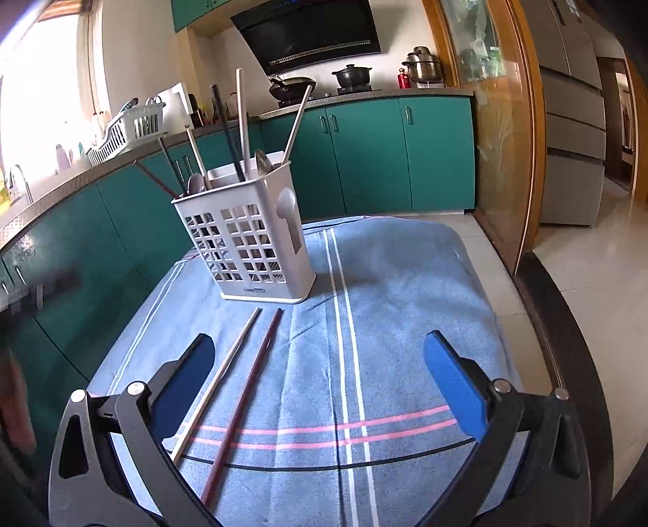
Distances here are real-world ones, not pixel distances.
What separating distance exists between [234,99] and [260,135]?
41.1 cm

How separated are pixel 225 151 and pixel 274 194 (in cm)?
103.3

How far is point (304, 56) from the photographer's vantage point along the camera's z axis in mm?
1357

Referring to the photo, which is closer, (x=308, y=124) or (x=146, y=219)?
(x=146, y=219)

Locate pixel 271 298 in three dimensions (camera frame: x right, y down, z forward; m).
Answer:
(-0.062, 0.044, 0.312)

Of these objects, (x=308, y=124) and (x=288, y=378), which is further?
(x=308, y=124)

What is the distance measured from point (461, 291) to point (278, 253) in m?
0.212

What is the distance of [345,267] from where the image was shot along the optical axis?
33.7cm

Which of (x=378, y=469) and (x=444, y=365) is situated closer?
(x=444, y=365)

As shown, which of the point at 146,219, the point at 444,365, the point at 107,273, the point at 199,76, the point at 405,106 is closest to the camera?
the point at 444,365

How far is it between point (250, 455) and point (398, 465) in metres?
0.117

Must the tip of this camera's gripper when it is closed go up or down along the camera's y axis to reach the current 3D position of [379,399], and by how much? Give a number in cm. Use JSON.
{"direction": "down", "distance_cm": 7.6}

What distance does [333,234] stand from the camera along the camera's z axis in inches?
15.94

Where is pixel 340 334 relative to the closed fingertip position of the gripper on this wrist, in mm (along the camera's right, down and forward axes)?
(20, 36, 120)

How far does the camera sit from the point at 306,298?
307mm

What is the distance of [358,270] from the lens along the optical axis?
12.80 inches

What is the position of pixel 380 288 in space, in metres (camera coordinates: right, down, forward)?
(0.072, 0.029, 0.291)

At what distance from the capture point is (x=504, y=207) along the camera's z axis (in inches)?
36.44

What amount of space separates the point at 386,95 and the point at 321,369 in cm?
137.6

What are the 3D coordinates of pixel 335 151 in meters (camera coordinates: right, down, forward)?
(0.092, -0.660, 1.358)

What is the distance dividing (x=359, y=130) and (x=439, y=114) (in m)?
0.470

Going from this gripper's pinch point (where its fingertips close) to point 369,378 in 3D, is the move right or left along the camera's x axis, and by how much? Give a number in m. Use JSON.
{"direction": "right", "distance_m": 0.042}

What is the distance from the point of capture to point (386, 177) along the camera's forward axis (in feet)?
4.546

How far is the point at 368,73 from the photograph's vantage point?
48.65 inches

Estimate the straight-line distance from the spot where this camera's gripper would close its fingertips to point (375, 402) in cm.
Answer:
10.2

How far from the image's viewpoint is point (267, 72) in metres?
1.479

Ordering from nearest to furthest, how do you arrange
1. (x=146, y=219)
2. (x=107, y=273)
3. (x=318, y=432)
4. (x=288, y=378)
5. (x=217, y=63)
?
(x=318, y=432) < (x=288, y=378) < (x=107, y=273) < (x=146, y=219) < (x=217, y=63)
